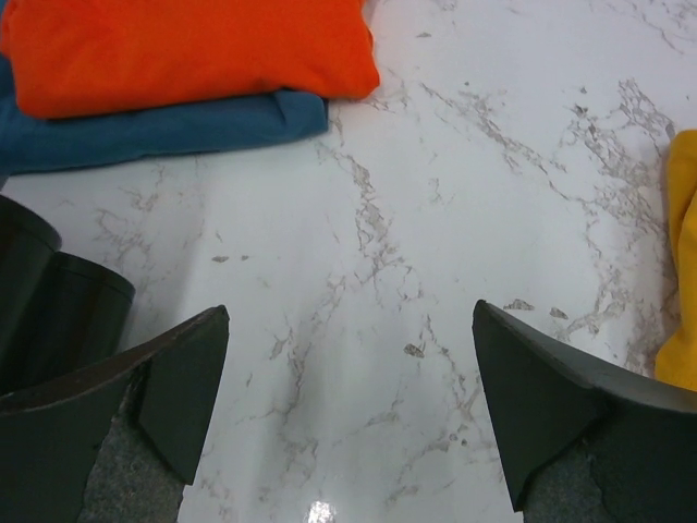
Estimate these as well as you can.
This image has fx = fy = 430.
In this picture, how far from the camera is the yellow cloth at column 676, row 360? -> Somewhere near 19.1cm.
Which side of the fingers is the yellow cloth on, and how far over? -> Just about 14.7cm right.
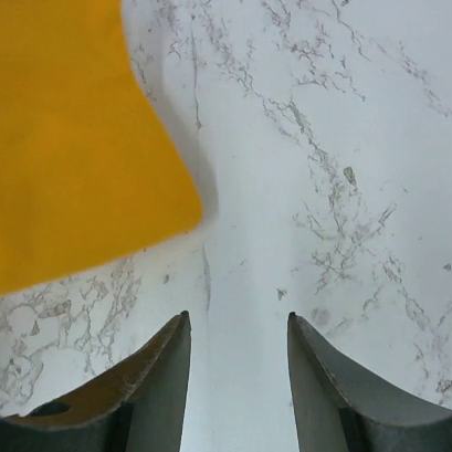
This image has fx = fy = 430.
In this picture, how far from the camera is the yellow cloth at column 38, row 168? -> Somewhere near 29.1cm.
Which side of the fingers is the yellow cloth on, and how far over? -> Just about 13.6cm left.
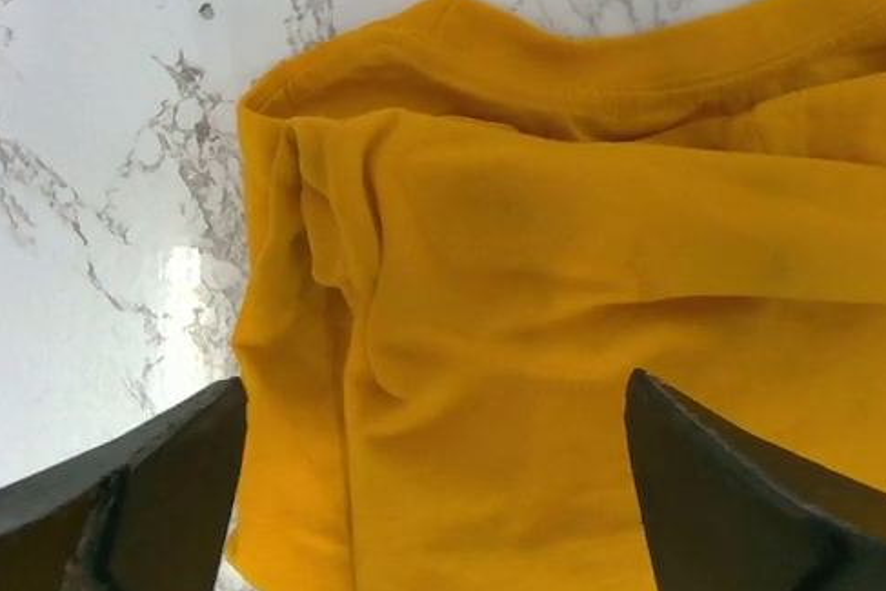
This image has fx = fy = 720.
In this picture, how far from the camera is the yellow cloth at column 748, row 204? -> Somewhere near 19.0cm.
Which side of the fingers is the yellow cloth on, and how far over? -> Just about 8.4cm right.
